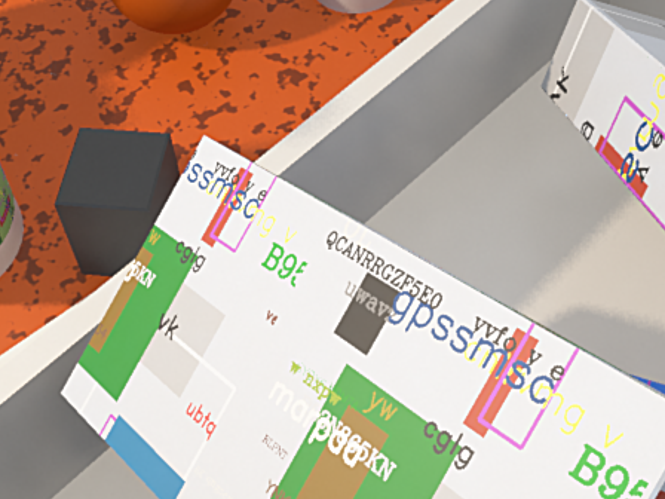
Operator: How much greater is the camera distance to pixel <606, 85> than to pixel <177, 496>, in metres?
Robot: 0.098 metres
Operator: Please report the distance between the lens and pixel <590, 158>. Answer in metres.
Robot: 0.490 metres
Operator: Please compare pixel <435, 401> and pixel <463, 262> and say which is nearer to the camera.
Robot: pixel <435, 401>
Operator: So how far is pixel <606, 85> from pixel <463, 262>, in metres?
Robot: 0.093 metres
